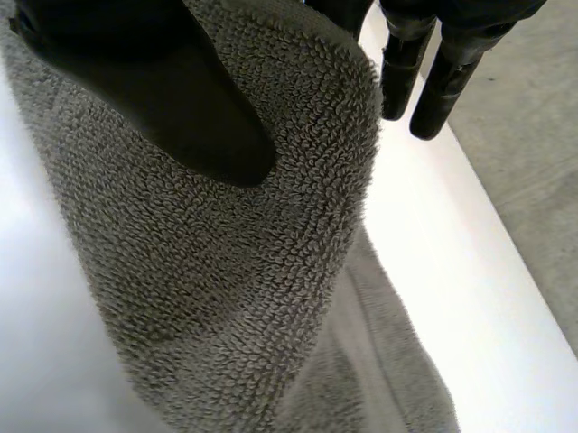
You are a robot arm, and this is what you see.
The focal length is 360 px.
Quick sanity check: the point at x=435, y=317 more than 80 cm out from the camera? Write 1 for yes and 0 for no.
0
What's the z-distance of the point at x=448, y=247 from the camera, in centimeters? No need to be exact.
42 cm
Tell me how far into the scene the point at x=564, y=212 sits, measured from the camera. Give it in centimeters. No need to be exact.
53 cm
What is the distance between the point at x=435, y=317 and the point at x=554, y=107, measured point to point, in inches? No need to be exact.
17 in
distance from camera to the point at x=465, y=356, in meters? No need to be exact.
0.35 m
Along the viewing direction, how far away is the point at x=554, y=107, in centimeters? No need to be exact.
56 cm
